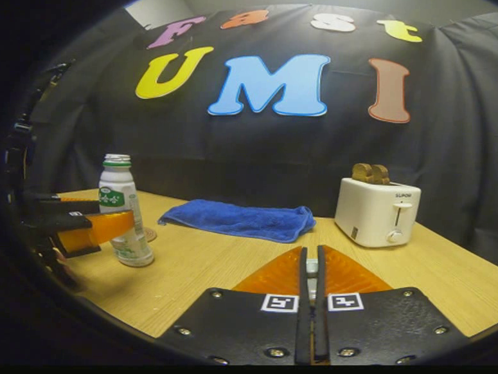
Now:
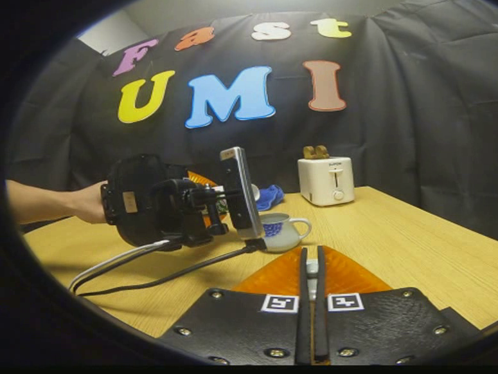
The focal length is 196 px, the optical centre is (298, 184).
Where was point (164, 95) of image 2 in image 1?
[193, 72]
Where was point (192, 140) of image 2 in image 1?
[212, 129]
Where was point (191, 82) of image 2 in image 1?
[229, 62]
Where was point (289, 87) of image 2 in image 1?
[348, 84]
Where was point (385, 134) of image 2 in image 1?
[445, 163]
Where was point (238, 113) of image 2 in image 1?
[278, 105]
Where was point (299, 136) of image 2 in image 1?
[348, 147]
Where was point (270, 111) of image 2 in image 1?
[321, 109]
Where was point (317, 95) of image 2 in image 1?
[380, 100]
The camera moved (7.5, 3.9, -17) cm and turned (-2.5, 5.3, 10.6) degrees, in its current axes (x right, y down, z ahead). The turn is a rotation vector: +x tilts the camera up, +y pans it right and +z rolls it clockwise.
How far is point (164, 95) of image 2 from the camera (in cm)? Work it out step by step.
Match in image 1: (193, 72)
Lens distortion: too large to triangulate
Estimated depth ≈ 66.8 cm
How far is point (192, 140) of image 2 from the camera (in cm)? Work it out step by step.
Match in image 1: (212, 129)
Lens distortion: too large to triangulate
Estimated depth ≈ 72.8 cm
